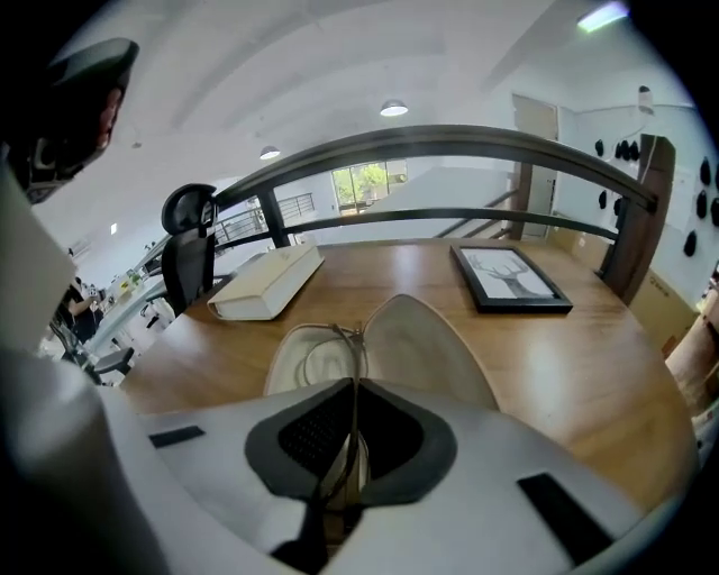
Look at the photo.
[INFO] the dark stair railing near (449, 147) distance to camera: 31.4 centimetres
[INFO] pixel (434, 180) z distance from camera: 148.0 centimetres
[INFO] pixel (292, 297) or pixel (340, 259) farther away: pixel (340, 259)
